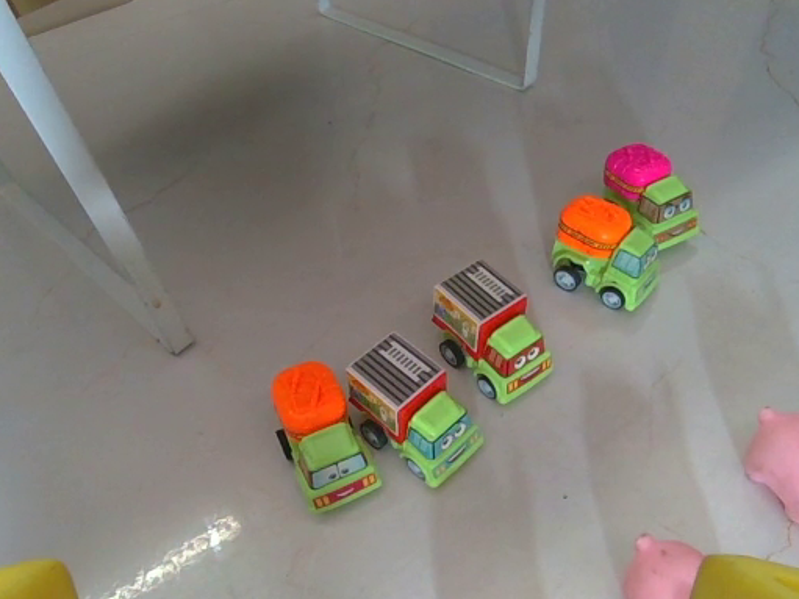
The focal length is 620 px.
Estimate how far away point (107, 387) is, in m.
0.286
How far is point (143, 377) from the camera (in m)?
0.287
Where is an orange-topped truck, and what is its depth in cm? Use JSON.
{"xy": [605, 252], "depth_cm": 27.1}
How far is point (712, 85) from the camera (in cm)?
38.3
